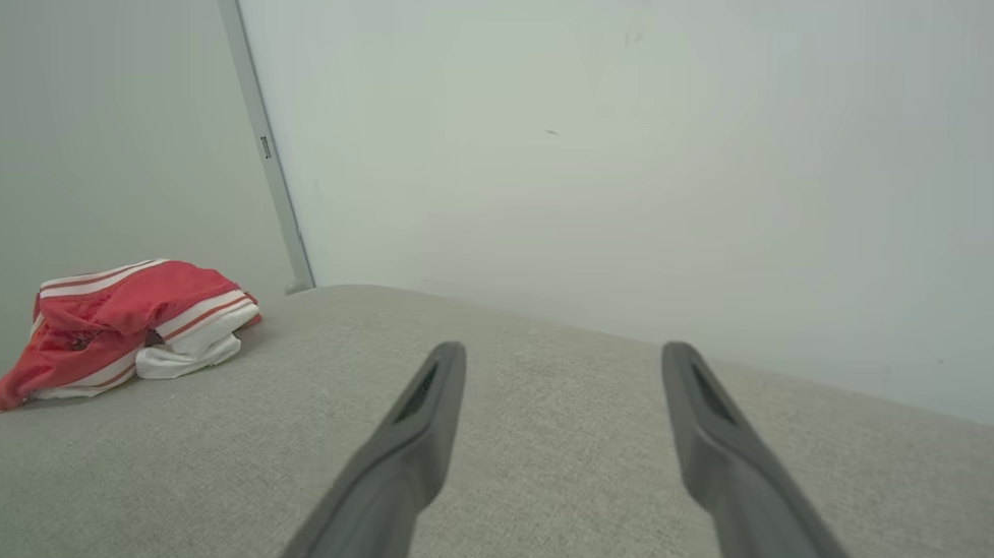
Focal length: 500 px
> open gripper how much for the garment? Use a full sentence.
For the garment, the width is 0.092 m.
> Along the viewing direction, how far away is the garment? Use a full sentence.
The range from the camera to the garment is 0.376 m.
